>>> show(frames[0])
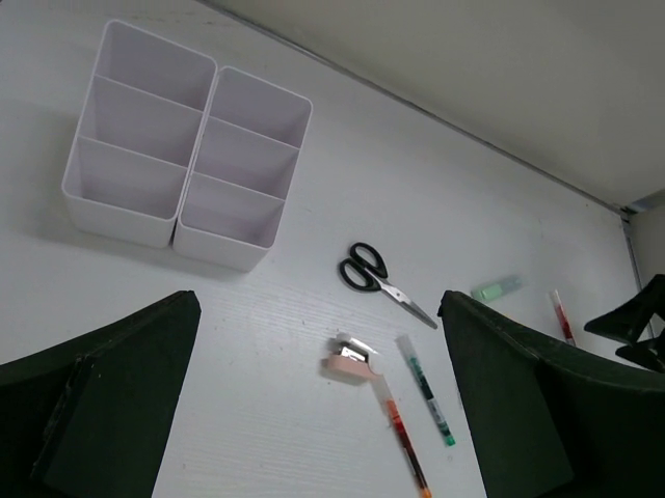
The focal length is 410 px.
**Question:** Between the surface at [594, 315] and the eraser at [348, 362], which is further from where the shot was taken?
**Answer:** The surface at [594, 315]

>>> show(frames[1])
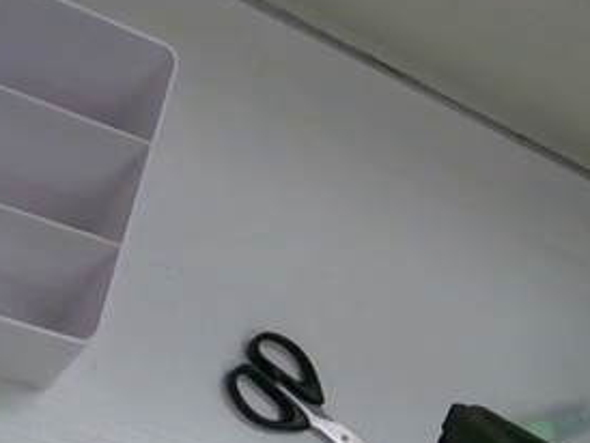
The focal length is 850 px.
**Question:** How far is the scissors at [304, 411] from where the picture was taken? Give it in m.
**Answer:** 0.529 metres

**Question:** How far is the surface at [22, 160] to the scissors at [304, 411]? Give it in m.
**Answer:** 0.232 metres

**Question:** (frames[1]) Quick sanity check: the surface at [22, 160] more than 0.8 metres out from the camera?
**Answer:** No

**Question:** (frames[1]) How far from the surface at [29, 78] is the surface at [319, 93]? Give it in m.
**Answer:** 0.300 metres

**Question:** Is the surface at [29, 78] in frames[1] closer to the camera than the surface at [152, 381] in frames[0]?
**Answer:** No

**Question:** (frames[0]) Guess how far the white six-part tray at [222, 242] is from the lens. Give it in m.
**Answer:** 0.394 metres

